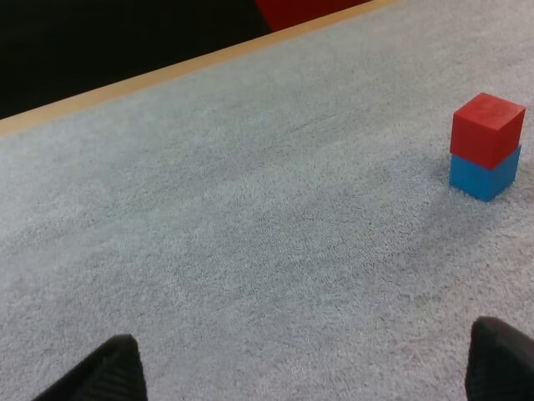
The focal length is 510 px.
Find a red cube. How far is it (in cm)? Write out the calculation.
Position in the image: (488, 124)
Endpoints: (474, 163), (497, 96)
Size in pixels = sqrt((497 - 474)^2 + (163 - 96)^2) = 71 px
True size: about 5.5 cm
Depth = focal length * true size / size in pixels = 510 * 5.5 / 71 = 39.5 cm
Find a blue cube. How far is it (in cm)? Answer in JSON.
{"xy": [482, 183], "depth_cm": 42.5}
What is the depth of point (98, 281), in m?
0.430
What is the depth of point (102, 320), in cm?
40.1
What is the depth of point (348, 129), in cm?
53.8
